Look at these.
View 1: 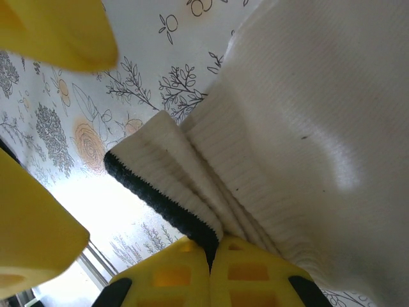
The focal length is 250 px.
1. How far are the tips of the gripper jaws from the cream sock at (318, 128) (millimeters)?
roughly 58 millimeters
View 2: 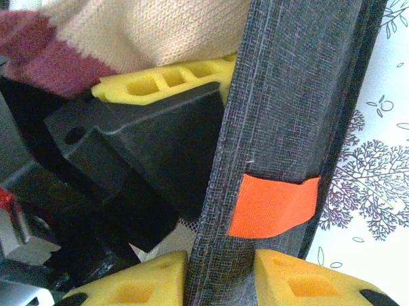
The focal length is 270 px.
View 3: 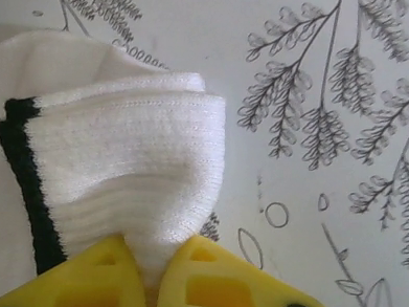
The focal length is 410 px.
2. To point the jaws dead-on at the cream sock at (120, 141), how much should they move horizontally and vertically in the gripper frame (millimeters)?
Needs 7 millimeters to the left and 28 millimeters up to point at the cream sock at (120, 141).
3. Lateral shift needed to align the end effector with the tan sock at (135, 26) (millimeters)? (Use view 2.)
My estimate is 25 millimeters to the left.
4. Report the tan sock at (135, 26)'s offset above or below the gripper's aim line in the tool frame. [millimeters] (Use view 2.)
75 millimeters up relative to the gripper axis.
